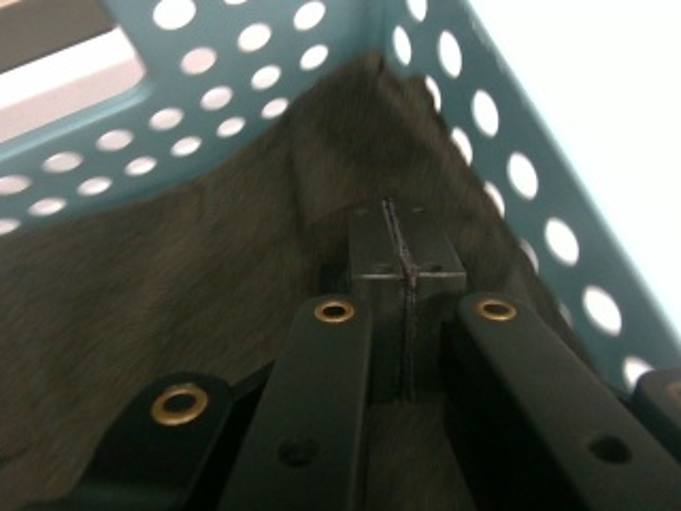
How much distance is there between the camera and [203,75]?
0.124 metres

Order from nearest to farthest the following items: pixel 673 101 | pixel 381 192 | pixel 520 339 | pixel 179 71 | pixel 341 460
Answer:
pixel 341 460 < pixel 520 339 < pixel 179 71 < pixel 381 192 < pixel 673 101

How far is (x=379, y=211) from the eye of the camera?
0.386 ft

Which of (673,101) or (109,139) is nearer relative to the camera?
(109,139)

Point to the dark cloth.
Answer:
(115, 320)

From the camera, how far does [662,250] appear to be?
0.539 feet

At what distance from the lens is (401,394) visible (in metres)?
0.090

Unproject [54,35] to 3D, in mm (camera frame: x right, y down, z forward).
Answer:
(-57, -44, 93)

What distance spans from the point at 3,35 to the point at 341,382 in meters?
0.090

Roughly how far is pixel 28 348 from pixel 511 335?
148 millimetres

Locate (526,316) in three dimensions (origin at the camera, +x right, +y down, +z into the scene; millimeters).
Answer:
(31, 10, 76)

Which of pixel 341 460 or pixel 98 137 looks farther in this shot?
pixel 98 137

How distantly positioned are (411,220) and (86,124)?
8.6cm

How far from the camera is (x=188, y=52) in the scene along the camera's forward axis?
11.4 centimetres

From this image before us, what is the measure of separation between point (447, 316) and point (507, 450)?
29mm

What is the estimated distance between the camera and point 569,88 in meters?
0.176

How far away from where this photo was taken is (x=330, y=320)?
0.249ft

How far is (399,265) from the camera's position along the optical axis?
0.089 m
